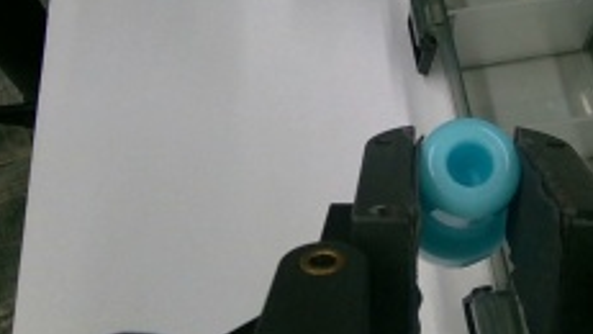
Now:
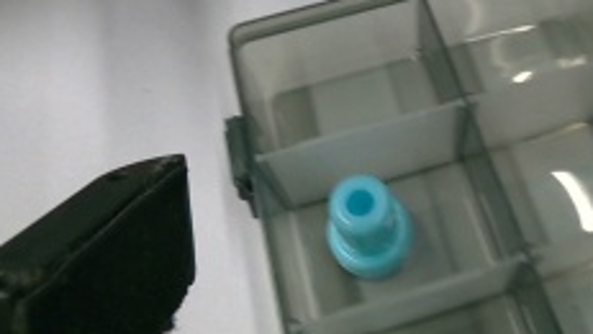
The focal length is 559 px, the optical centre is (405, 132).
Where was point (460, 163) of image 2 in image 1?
[590, 52]
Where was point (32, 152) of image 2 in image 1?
[230, 4]
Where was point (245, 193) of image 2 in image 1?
[426, 45]
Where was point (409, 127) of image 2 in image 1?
[566, 6]
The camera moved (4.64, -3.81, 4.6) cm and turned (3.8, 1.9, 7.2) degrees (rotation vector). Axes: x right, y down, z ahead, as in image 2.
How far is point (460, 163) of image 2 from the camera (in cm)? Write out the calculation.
In image 1: (590, 52)
Lens distortion: small
Corrected for the turn = (590, 52) rotated by (-3.8, -1.9, -7.2) degrees = (559, 69)
Shift in x = 559 - 460 = 99 px
Pixels from centre = 559 - 405 = 154 px
Depth = (focal length * move right - pixels from centre * move ahead) / shift = (559 * 4.64 - 154 * 4.6) / 99 = (2593.76 - 708.4) / 99 = 1885.36 / 99 = 19.0 cm
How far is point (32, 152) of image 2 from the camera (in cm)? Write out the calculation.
In image 1: (230, 4)
Lens distortion: small
Corrected for the turn = (230, 4) rotated by (-3.8, -1.9, -7.2) degrees = (199, 65)
Shift in x = 199 - 32 = 167 px
Pixels from centre = 199 - 405 = -206 px
Depth = (focal length * move right - pixels from centre * move ahead) / shift = (559 * 4.64 - (-206) * 4.6) / 167 = (2593.76 - (-947.6)) / 167 = 3541.36 / 167 = 21.2 cm
